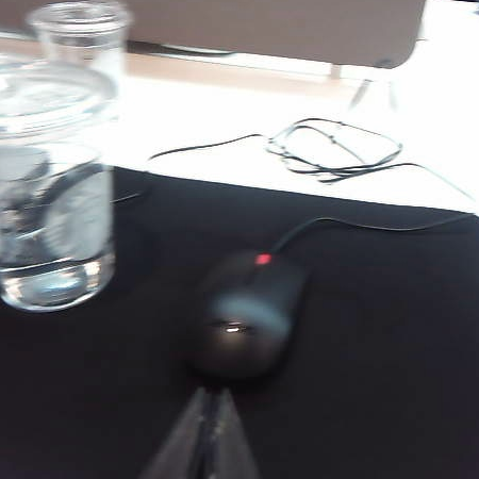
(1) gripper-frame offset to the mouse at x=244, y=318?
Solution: 0.2 centimetres to the left / 9.3 centimetres down / 12.6 centimetres forward
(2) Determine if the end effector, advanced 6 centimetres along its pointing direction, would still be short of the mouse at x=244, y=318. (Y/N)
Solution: Y
